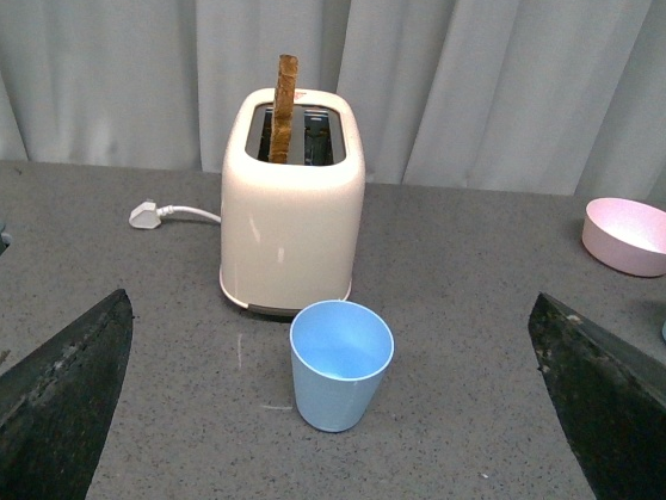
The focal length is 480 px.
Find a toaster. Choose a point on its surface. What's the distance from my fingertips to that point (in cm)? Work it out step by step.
Where the fingertips would meet: pixel (332, 307), depth ≈ 10.2 cm
Toaster: pixel (293, 215), depth ≈ 40.9 cm
Ahead = object depth − fingertip depth = 40.9 − 10.2 = 30.7 cm
Right of the fingertips ≈ -0.2 cm
Down from the fingertips ≈ -2.3 cm
Total distance = √(ahead² + right² + down²) = √(30.7² + (-0.2)² + (-2.3)²) = 30.8 cm
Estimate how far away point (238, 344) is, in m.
0.453
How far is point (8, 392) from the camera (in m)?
0.069
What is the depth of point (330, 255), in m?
0.436
